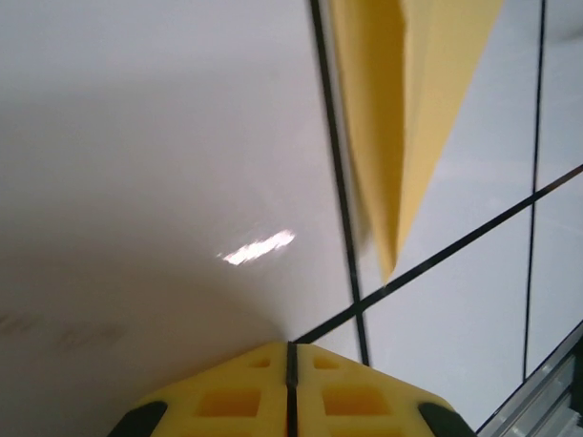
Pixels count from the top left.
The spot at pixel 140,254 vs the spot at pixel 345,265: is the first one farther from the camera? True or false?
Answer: false
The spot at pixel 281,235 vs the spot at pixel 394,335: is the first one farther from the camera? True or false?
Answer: false
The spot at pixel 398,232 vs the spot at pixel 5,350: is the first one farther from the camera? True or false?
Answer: true
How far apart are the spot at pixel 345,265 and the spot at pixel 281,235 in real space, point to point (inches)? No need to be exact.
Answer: around 1 in
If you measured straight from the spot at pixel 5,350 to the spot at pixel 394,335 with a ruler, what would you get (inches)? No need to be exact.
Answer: around 4 in
